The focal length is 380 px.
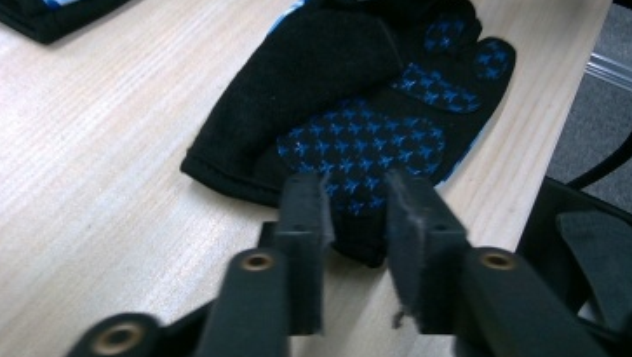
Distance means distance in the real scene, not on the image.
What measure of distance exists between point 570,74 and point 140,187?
164 millimetres

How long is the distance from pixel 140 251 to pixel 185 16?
97 millimetres

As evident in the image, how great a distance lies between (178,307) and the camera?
0.105 m

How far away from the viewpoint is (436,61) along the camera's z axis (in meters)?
0.140

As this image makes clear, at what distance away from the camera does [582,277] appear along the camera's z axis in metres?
0.185

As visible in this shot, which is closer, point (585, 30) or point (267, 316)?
point (267, 316)

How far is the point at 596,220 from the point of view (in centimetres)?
19.9

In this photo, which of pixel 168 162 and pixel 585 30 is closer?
pixel 168 162

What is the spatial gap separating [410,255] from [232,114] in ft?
0.243

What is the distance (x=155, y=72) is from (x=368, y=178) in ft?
0.292

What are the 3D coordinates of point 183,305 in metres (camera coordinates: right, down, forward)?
(-0.037, 0.035, 0.106)

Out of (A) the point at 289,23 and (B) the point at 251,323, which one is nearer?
(B) the point at 251,323

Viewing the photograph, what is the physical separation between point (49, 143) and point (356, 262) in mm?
108

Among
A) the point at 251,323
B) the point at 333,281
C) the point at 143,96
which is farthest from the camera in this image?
the point at 143,96

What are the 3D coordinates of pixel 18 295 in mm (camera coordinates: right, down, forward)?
(-82, 32, 106)

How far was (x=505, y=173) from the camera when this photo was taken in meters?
0.126

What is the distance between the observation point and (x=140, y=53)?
14.5 cm

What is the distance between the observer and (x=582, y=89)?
79.8cm

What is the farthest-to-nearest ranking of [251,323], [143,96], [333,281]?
1. [143,96]
2. [333,281]
3. [251,323]

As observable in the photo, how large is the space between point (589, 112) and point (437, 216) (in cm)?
90.9

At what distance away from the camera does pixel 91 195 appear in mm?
119

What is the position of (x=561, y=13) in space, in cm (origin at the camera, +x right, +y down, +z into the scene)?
(10.7, -7.2, 16.0)

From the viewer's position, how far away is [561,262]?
187 mm
